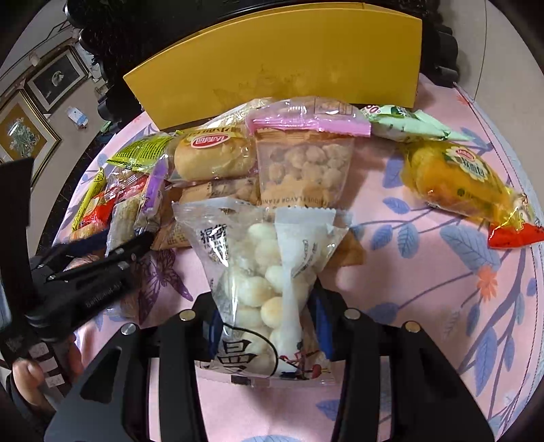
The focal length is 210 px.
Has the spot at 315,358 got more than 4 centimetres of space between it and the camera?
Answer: Yes.
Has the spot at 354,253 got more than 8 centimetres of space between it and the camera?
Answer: Yes.
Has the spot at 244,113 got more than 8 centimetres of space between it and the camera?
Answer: Yes.
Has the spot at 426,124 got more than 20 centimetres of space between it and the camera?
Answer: No.
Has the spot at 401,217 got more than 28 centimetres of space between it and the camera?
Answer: No.
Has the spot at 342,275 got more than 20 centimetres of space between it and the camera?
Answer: No.
